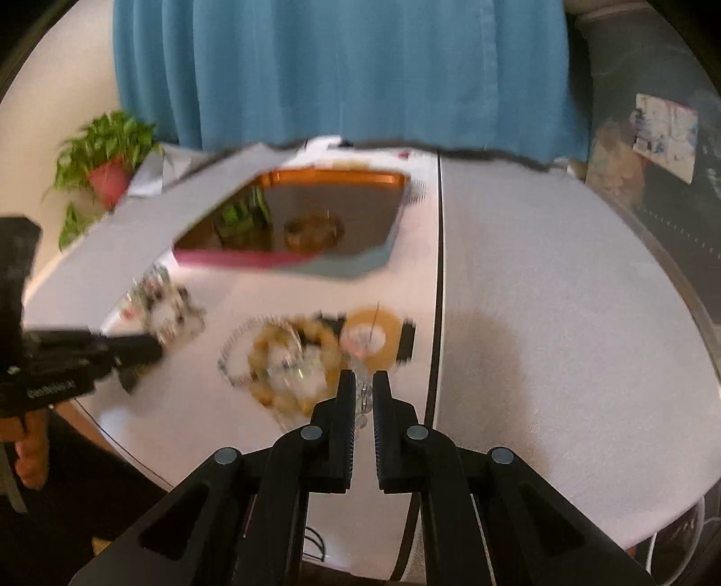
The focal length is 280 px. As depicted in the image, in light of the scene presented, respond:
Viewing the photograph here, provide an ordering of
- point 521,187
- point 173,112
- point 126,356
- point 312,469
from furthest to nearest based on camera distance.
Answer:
point 173,112 → point 521,187 → point 126,356 → point 312,469

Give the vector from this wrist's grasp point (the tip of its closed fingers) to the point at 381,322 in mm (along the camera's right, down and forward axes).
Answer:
(12, -24, 58)

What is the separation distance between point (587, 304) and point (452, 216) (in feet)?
0.584

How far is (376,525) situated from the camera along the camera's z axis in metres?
0.097

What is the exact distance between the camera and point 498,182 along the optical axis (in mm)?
390

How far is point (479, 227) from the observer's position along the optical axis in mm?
277

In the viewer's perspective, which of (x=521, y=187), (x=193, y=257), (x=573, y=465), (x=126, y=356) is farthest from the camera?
(x=521, y=187)

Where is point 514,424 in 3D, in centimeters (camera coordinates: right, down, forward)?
(8.5, 6.7, 12.7)

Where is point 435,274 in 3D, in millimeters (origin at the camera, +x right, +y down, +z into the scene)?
(60, -24, 221)

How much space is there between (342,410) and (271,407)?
7.2 centimetres

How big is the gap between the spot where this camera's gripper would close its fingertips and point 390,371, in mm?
34

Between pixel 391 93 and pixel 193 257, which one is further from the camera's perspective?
pixel 391 93

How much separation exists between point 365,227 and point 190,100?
0.714 metres

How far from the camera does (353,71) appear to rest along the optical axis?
0.403 m

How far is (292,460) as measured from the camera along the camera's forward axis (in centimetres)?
6.5

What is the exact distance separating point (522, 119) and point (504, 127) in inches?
1.78

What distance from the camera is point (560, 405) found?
12.9 cm

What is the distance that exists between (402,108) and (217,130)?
0.490m

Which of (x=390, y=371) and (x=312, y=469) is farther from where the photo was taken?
(x=390, y=371)

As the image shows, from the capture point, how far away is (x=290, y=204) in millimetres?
343

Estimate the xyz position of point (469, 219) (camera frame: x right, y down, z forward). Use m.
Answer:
(0.124, -0.097, 0.290)

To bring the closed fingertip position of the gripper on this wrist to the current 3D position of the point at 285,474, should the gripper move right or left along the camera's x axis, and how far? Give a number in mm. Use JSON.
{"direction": "left", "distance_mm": 21}

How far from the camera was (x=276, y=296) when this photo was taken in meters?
0.212

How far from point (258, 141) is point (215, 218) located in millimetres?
444

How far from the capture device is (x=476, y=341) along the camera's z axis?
6.71 inches

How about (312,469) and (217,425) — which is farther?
(217,425)

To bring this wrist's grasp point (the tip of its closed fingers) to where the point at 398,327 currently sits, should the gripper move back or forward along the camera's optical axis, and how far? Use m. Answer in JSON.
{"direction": "forward", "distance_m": 0.054}
